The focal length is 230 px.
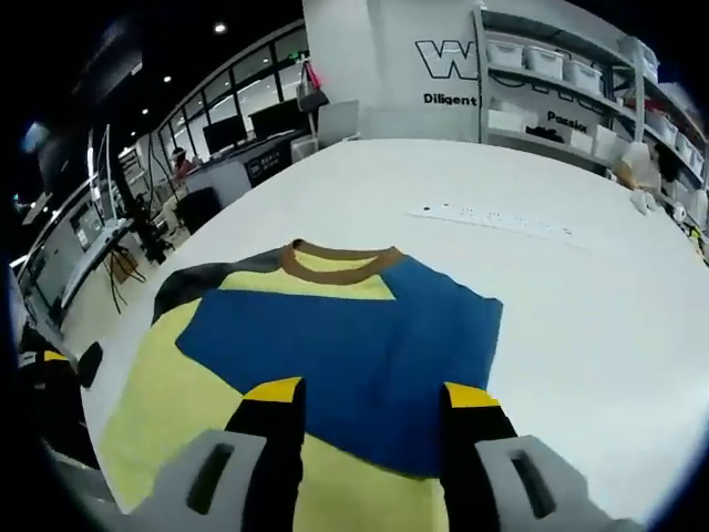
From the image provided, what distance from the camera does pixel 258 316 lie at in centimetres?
20.7

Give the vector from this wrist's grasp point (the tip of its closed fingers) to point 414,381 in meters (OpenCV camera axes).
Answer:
(0.022, 0.017, 0.019)

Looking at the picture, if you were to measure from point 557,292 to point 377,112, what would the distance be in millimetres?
968

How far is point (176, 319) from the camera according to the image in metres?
0.209

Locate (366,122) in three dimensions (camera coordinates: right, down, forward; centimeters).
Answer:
(-0.2, -67.2, 85.9)

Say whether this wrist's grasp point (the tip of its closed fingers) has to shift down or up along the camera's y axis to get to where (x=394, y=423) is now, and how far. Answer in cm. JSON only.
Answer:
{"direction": "down", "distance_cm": 3.8}

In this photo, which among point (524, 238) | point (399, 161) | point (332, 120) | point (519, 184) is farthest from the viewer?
point (332, 120)

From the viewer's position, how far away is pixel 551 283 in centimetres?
19.5

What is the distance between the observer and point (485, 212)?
31.0cm

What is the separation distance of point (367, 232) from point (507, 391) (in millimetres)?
245

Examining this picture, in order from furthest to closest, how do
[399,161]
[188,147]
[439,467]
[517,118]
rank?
1. [188,147]
2. [517,118]
3. [399,161]
4. [439,467]

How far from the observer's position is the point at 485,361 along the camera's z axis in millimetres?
148

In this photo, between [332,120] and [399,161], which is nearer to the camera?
[399,161]

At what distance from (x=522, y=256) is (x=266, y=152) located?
2160 mm

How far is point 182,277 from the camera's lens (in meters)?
0.238

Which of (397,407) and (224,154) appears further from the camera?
(224,154)

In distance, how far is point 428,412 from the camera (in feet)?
0.421

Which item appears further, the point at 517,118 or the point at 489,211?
the point at 517,118

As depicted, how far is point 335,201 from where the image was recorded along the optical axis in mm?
395

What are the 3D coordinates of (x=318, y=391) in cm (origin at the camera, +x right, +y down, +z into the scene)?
(-3.4, 8.2, 14.9)

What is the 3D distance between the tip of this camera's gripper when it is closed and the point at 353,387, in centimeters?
3.7

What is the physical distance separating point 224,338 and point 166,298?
12.8 cm

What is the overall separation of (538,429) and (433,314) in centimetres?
13.0

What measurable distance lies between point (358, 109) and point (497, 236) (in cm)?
198.5

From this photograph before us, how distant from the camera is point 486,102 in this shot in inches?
48.48

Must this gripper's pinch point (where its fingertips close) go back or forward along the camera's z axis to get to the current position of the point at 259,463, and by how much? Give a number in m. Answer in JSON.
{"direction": "back", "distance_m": 0.083}

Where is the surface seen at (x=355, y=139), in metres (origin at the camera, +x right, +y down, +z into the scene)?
(-0.093, -1.109, 1.650)
